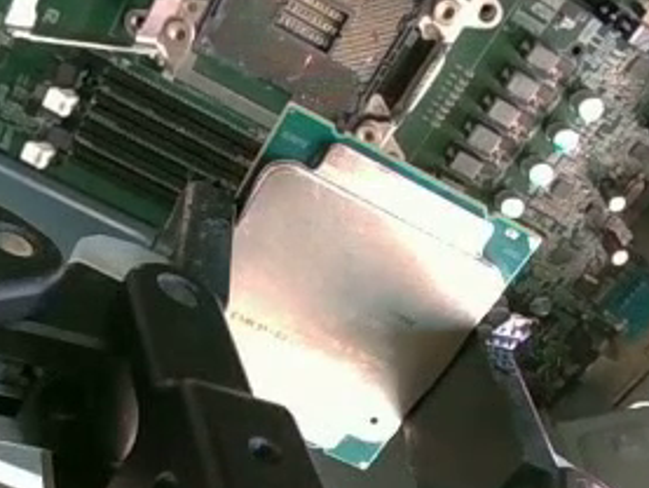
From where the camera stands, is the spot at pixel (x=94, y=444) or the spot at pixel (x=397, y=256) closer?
The spot at pixel (x=94, y=444), by the look of it.
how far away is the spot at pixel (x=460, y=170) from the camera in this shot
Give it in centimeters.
About 32.2 centimeters.
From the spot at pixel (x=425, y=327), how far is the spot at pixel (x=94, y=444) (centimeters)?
Roughly 6.3 centimeters.
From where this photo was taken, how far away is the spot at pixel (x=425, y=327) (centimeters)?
Around 15.0 centimeters.
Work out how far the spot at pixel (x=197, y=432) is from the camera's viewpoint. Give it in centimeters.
It's about 8.3 centimeters away.
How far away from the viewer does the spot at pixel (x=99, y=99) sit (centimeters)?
30.9 centimeters.
